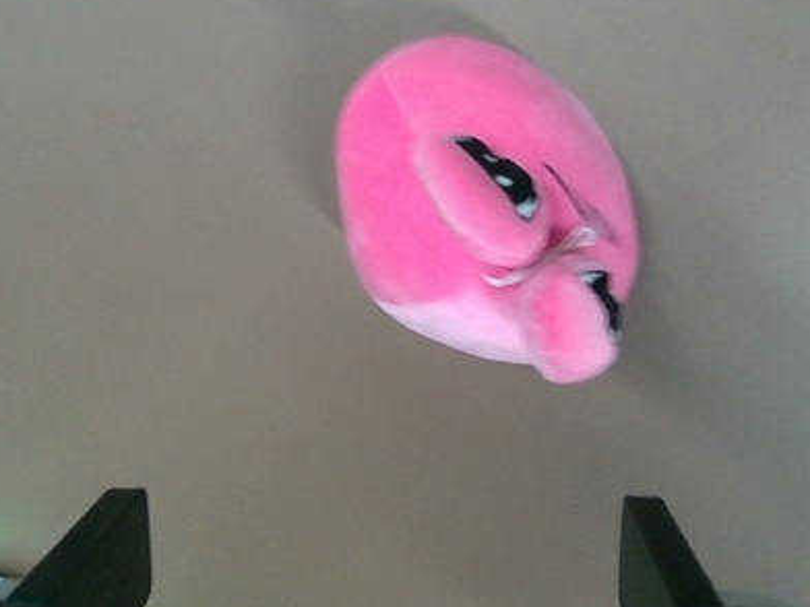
TCP correction for the pink toy at (482, 186) (metres): 0.03 to the right; 0.07 up
TCP approach offset of the pink toy at (482, 186) (metres): 0.15
